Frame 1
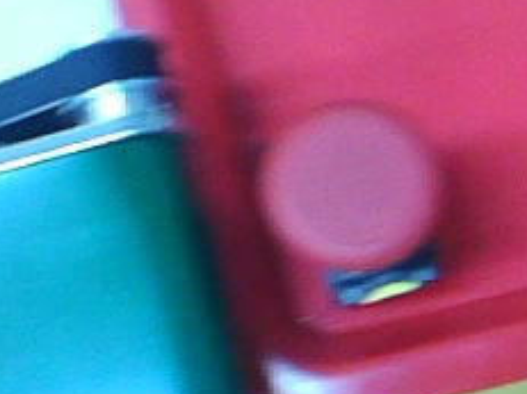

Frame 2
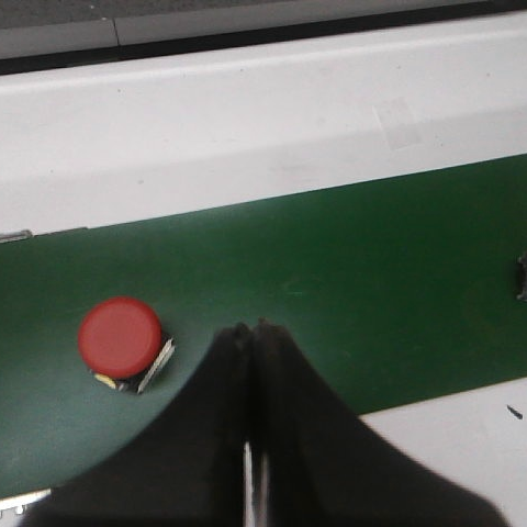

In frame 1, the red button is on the right.
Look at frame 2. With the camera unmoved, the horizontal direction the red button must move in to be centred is right.
